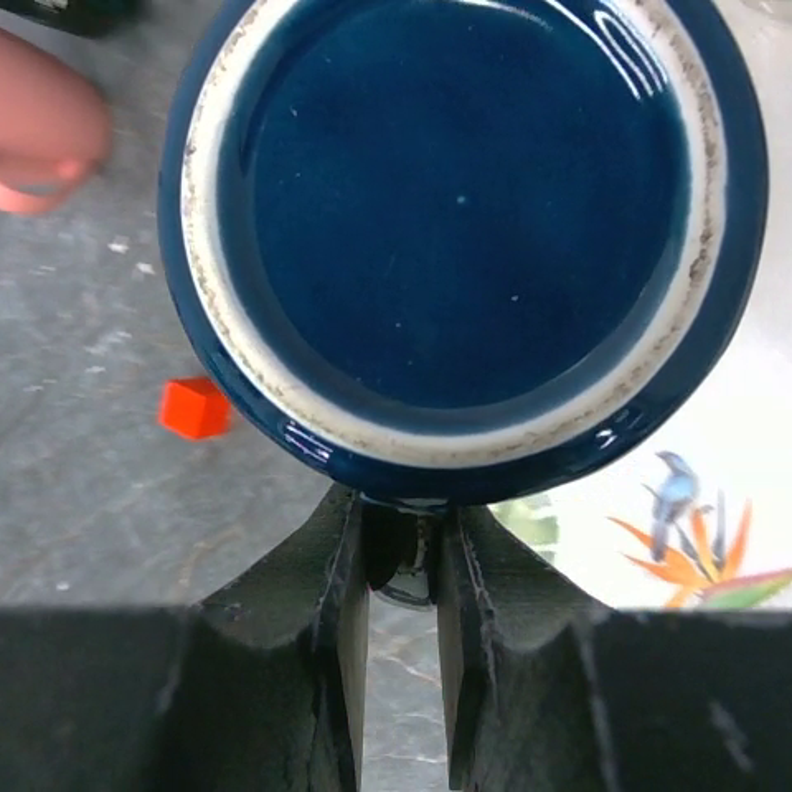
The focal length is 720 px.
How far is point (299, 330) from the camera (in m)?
0.097
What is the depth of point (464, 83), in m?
0.093
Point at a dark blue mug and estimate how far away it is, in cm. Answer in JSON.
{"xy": [461, 180], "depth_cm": 9.4}
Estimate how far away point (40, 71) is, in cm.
36.2
